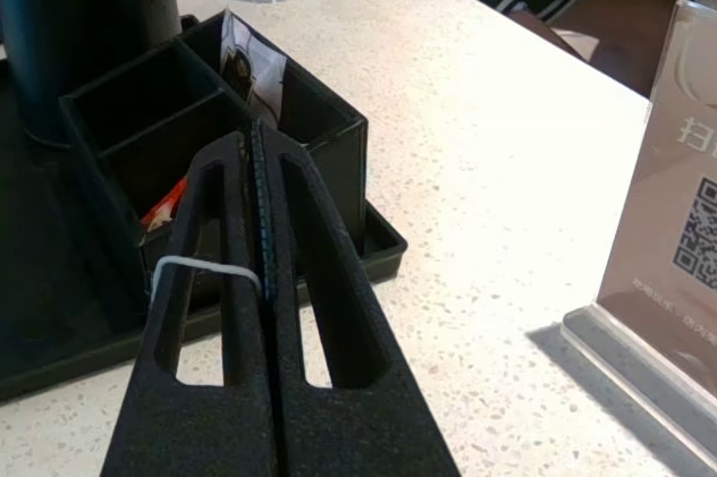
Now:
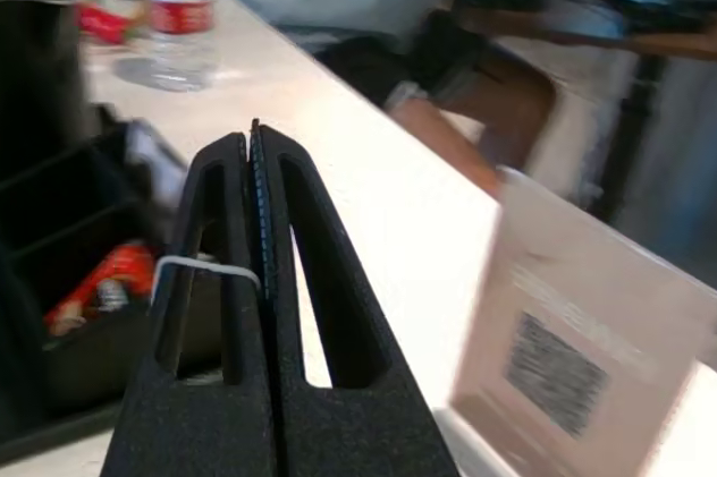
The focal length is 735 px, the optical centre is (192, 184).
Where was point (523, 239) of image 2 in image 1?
[704, 90]
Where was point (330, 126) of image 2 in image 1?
[439, 29]
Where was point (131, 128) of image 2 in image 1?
[225, 19]
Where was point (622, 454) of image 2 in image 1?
out of view
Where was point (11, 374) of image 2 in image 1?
[103, 282]
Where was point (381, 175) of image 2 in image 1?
[498, 71]
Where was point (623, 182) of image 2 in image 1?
out of view
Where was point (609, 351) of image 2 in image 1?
out of view
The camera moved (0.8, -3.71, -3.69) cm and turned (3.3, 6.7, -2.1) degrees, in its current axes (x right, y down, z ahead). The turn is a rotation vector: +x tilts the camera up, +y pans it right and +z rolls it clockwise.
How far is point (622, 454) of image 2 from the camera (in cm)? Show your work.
Match in image 1: out of view, so can't triangulate
Depth by eye ≈ 29.5 cm
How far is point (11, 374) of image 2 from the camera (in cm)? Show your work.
Match in image 1: (103, 282)
Lens distortion: small
Without the rotation = (103, 282) rotated by (-3.3, -6.7, 2.1) degrees = (8, 323)
Parallax in y = 323 - 374 = -51 px
Pixels from centre = 323 - 184 = 139 px
Depth = (focal length × move down - pixels from centre × move ahead) / parallax = (735 × (-3.71) - 139 × (-3.69)) / (-51) = (-2726.85 - (-512.91)) / (-51) = -2213.94 / (-51) = 43.4 cm
